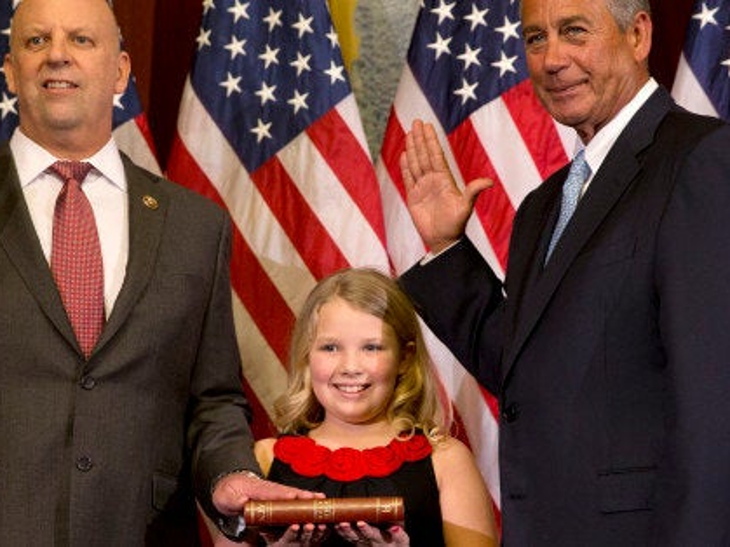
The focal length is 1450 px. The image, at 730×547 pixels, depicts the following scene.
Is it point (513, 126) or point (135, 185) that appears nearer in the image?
point (135, 185)

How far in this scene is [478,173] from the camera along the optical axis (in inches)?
152

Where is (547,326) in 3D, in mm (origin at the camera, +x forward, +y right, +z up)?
(2461, 307, -89)

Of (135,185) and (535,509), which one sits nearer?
(535,509)

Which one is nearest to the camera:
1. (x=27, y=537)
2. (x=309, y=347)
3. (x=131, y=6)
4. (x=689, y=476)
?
(x=689, y=476)

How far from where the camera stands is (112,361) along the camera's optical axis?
2.77 meters

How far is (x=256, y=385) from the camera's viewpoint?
12.5 feet

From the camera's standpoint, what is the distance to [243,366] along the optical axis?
150 inches

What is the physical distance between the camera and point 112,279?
289 cm

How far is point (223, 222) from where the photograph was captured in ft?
10.1

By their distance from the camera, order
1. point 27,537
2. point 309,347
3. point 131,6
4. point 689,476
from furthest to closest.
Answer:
point 131,6 > point 309,347 > point 27,537 > point 689,476

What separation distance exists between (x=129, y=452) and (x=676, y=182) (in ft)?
3.79

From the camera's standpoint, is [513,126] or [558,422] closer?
[558,422]

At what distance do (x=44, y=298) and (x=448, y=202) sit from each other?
2.64ft

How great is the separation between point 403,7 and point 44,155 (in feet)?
5.68

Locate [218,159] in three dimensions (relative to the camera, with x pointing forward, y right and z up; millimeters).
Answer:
(3938, -398, 310)

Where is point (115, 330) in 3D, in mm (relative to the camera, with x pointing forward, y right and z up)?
(2773, -478, -109)

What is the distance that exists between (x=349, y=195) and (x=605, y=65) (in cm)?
134

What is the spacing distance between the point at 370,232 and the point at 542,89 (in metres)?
1.21

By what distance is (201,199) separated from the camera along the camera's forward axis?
10.2ft

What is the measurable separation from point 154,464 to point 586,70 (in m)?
1.11

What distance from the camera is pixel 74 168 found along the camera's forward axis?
2.96 metres

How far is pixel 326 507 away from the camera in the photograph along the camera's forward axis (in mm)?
2609
